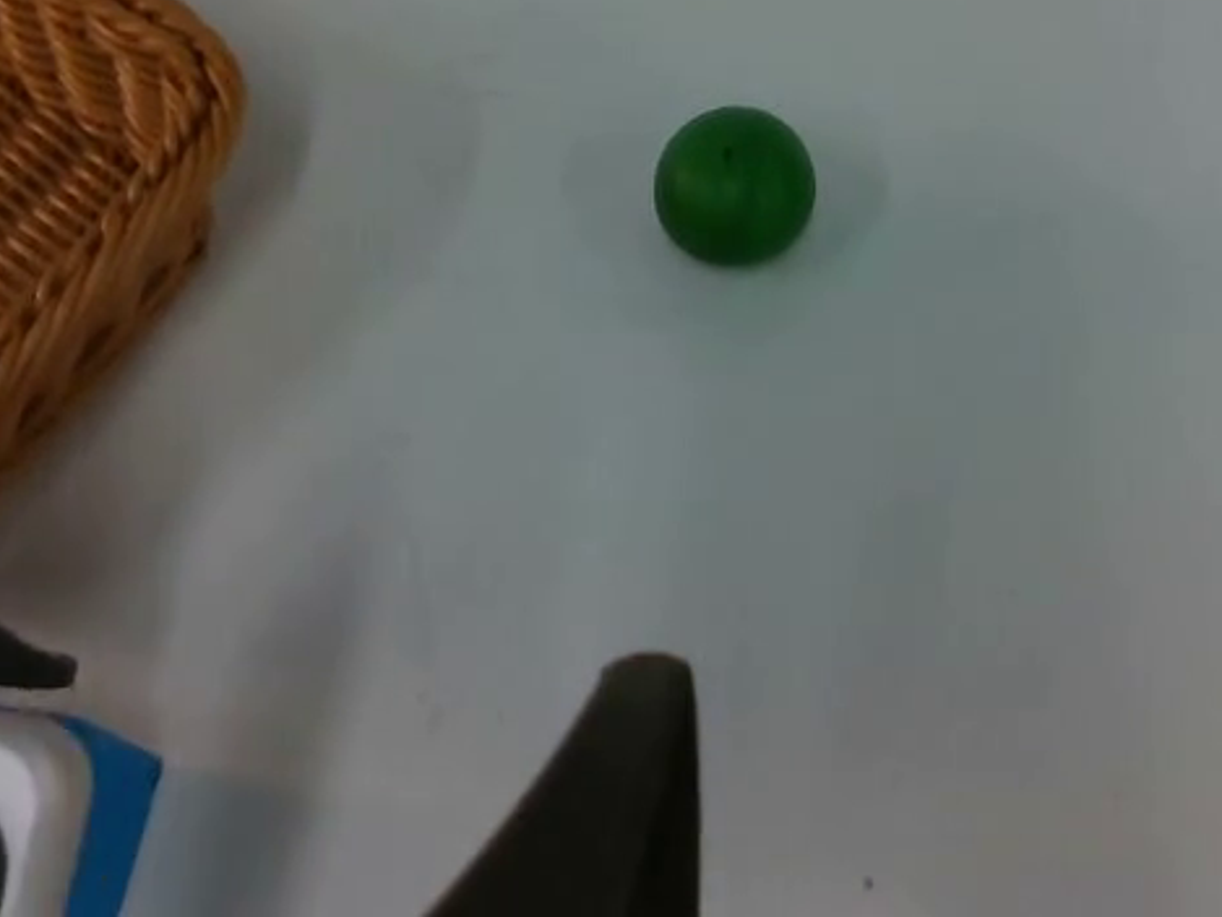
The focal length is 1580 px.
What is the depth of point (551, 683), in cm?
39.9
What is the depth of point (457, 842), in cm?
38.3
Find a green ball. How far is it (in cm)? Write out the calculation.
Pixel: (733, 186)
Edge pixels: (655, 187), (814, 187)
Span in pixels = 814 - 655 = 159 px
Physical span: about 4.3 cm
Distance = focal length * physical span / span in pixels = 1580 * 4.3 / 159 = 42.7 cm
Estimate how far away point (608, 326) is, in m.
0.444
